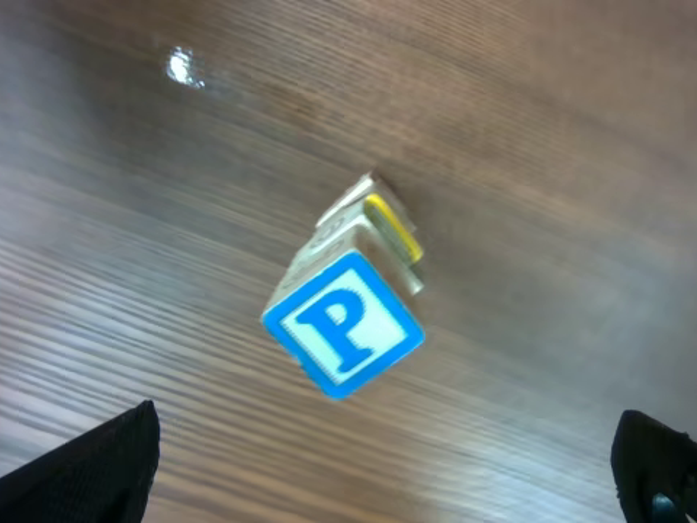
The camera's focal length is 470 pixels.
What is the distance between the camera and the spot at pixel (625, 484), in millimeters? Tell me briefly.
Somewhere near 86 mm.
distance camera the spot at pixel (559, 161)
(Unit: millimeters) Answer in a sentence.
It's about 243 mm away.
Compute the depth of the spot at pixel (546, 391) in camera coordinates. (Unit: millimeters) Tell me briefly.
Approximately 282 mm.
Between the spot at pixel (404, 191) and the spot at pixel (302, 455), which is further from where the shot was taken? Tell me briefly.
The spot at pixel (302, 455).
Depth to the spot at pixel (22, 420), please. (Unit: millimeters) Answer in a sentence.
The camera is 314 mm from the spot at pixel (22, 420).
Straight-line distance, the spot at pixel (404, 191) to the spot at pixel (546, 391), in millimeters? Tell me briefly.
approx 153 mm
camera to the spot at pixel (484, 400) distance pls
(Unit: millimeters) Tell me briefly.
287 mm from the camera.
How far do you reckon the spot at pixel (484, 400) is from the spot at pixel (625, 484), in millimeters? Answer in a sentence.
It's about 207 mm.
